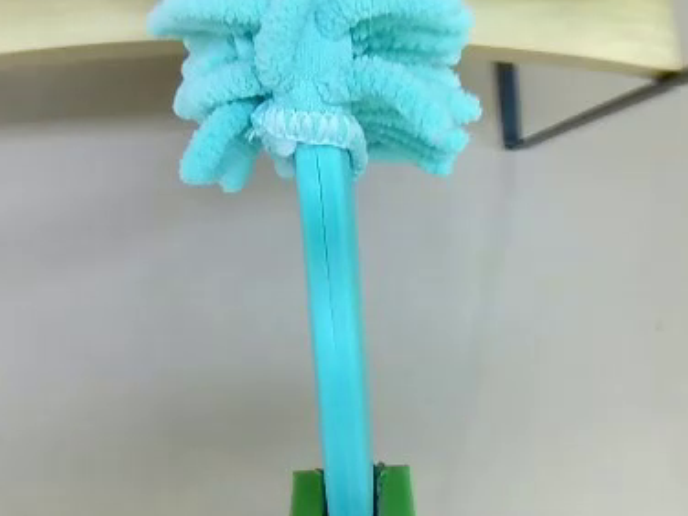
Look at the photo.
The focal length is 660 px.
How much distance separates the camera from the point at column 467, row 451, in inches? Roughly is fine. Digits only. 14
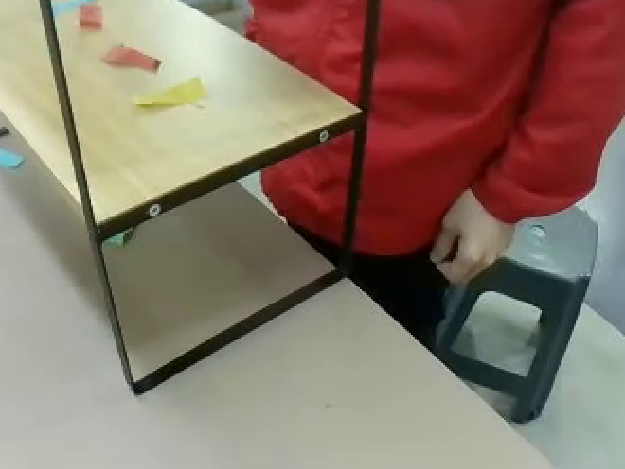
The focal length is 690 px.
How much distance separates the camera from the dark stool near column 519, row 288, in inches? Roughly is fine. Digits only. 52
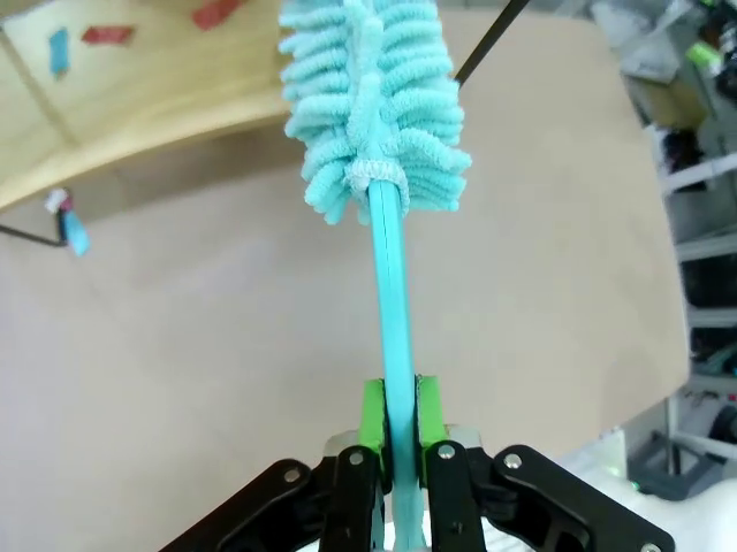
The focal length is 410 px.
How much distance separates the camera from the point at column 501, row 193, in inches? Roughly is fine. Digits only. 19
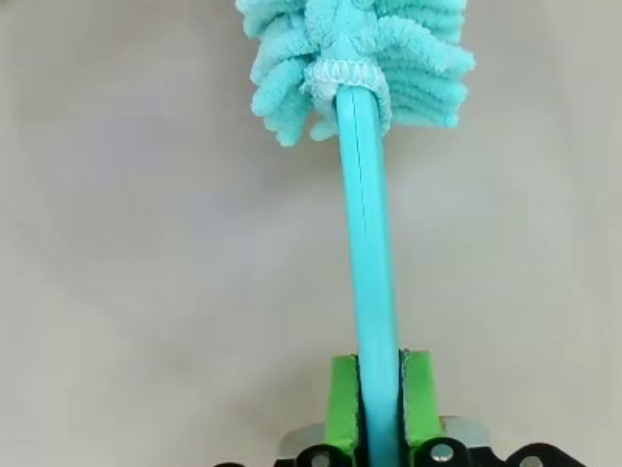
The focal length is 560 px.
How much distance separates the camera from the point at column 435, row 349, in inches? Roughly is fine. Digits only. 11
